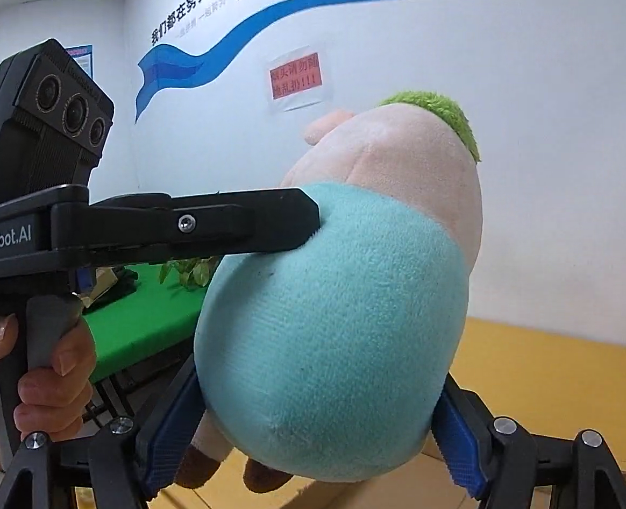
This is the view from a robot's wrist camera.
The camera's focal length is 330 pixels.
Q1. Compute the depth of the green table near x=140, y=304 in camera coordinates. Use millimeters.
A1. That's 1289 mm.

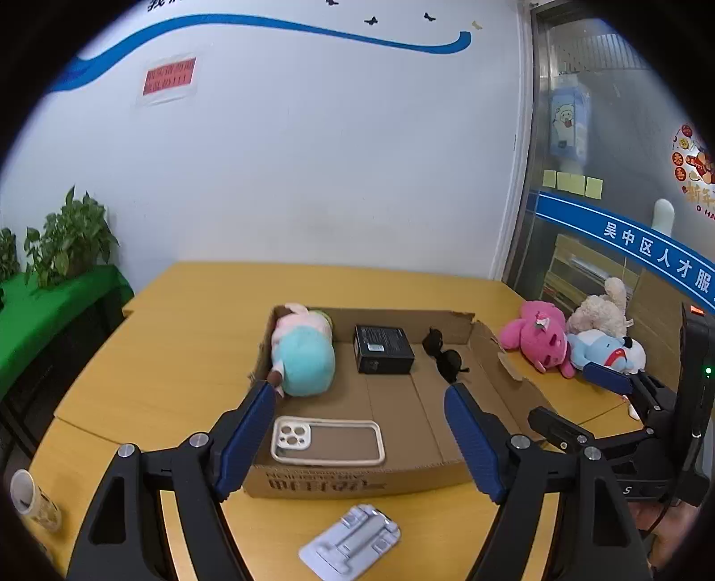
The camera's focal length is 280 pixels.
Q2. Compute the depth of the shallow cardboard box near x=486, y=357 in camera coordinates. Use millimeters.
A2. That's 511 mm.

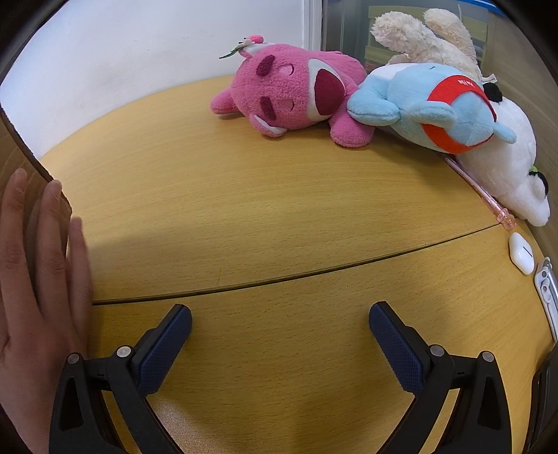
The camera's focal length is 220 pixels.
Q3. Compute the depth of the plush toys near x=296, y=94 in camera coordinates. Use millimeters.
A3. That's 172 mm.

